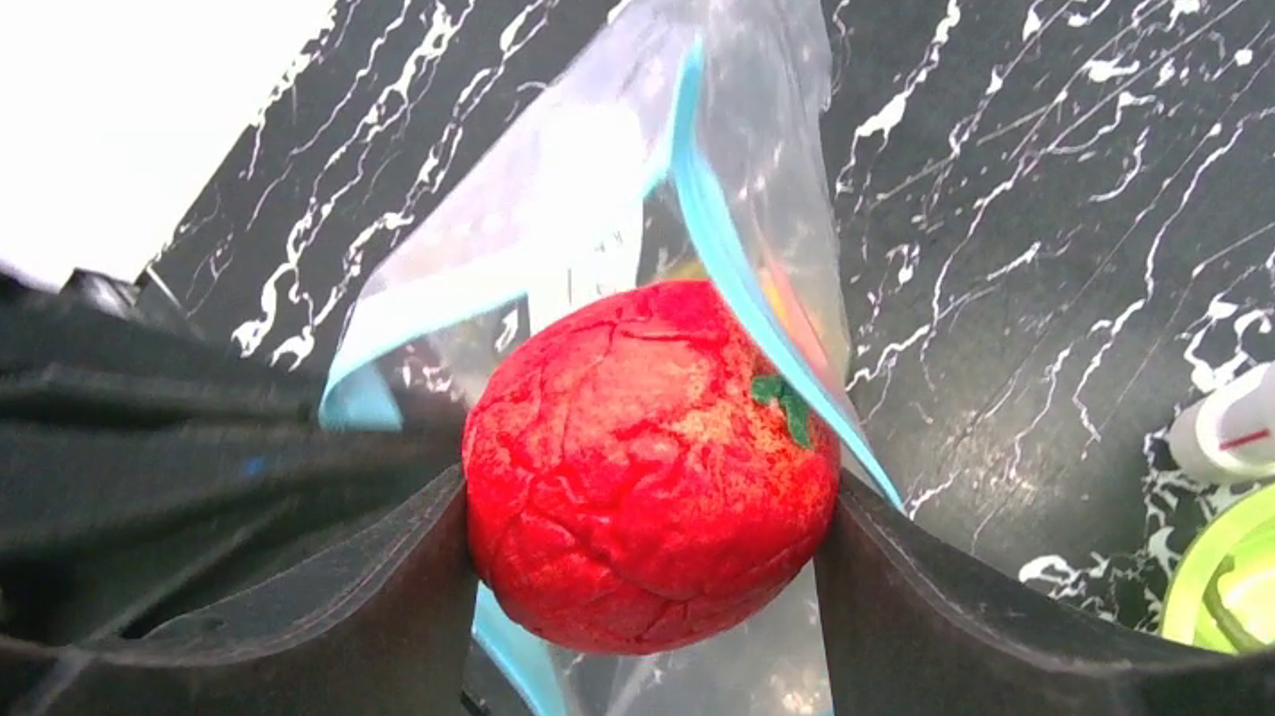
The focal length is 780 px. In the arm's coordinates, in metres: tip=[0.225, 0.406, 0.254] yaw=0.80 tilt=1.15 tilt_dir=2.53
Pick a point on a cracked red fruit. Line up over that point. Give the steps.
Cracked red fruit: at (650, 491)
Where the gripper would land: (650, 481)
Gap right in the picture ≈ 0.013 m
Gap up in the picture ≈ -0.006 m
Picture right, in the arm's axes = (cos(yaw), sin(yaw)) = (cos(0.80), sin(0.80)) = (0.697, 0.717)
Picture up, in the arm's axes = (-sin(yaw), cos(yaw)) = (-0.717, 0.697)
Move = gap right * picture right + gap up * picture up = 0.013 * (0.697, 0.717) + (-0.006) * (-0.717, 0.697) = (0.013, 0.005) m
New position = tip + move = (0.225, 0.406) + (0.013, 0.005) = (0.238, 0.411) m
Length of the move = sqrt(0.013^2 + 0.005^2) = 0.014 m
Lined up before moving (within 0.02 m)? 0.014 < 0.02, so yes
